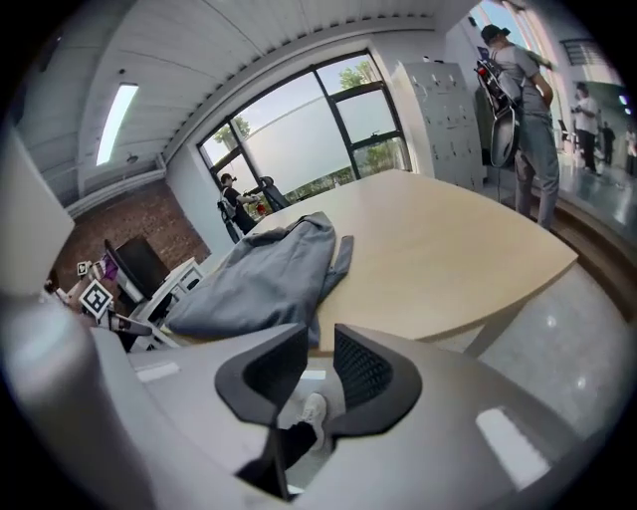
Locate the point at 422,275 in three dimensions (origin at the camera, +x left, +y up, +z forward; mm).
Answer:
(-123, -31, 167)

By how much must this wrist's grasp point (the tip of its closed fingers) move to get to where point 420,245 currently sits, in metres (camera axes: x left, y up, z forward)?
(-0.158, 0.062, 0.104)

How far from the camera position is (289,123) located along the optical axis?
1.947m

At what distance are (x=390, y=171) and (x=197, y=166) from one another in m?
3.251

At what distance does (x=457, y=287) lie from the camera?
0.427ft

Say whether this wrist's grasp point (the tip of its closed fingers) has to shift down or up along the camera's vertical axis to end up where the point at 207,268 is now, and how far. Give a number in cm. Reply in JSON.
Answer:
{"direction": "down", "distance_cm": 35.4}

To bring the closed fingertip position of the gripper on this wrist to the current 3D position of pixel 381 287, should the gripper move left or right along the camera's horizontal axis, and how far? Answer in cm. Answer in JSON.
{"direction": "right", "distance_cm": 8.1}

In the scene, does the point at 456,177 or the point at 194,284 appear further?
the point at 194,284

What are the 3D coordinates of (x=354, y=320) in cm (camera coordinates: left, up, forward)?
(-3.6, -8.1, 16.4)

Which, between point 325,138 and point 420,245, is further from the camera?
point 325,138

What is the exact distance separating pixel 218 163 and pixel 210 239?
5.500 feet

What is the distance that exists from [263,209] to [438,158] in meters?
2.819

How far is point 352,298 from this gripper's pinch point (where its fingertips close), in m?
0.096

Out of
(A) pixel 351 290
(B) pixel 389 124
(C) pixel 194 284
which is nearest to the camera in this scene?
(A) pixel 351 290

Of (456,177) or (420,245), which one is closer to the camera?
(420,245)

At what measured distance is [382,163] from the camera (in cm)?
218.5

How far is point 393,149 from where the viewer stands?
2.029 meters

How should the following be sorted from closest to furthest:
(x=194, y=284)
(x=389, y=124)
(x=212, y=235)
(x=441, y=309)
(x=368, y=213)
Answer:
1. (x=441, y=309)
2. (x=368, y=213)
3. (x=389, y=124)
4. (x=194, y=284)
5. (x=212, y=235)

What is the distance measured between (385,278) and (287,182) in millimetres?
2758

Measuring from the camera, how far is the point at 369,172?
2.290m

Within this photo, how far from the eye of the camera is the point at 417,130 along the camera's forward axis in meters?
1.393

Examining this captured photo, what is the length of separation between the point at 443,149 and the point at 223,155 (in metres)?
3.544

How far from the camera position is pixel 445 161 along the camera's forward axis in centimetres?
137.8

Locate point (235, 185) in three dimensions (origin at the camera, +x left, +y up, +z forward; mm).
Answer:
(1748, 1288, 2563)

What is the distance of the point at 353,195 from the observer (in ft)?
1.998

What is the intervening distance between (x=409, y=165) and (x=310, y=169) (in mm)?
1663

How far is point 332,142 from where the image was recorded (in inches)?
81.84
